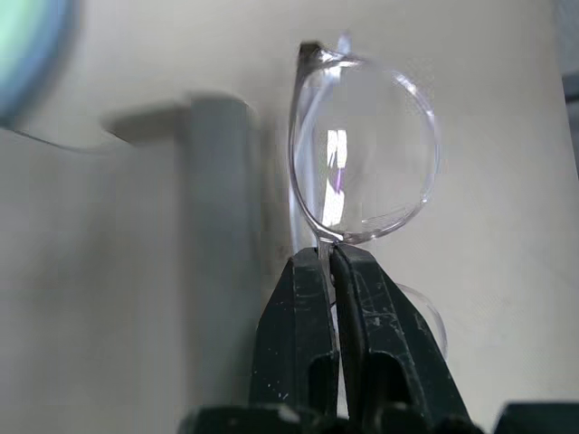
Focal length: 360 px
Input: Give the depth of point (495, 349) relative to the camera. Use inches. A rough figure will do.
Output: About 5 inches from the camera.
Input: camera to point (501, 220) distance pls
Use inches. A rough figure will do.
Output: Point (501, 220) sits about 6 inches away.
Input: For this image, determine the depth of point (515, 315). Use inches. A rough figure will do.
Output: Estimated at 5 inches.
